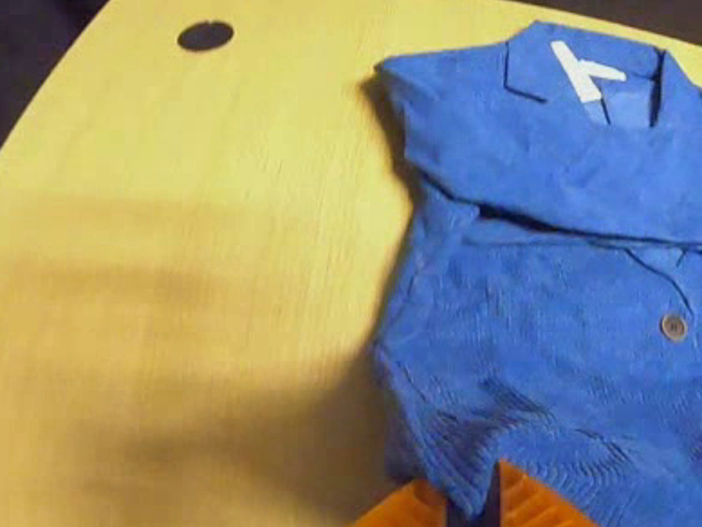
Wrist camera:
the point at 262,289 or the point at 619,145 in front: the point at 262,289
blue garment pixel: 616,332
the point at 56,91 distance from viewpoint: 49.1 cm
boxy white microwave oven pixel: not found
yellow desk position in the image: 129,332
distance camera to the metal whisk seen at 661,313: not found
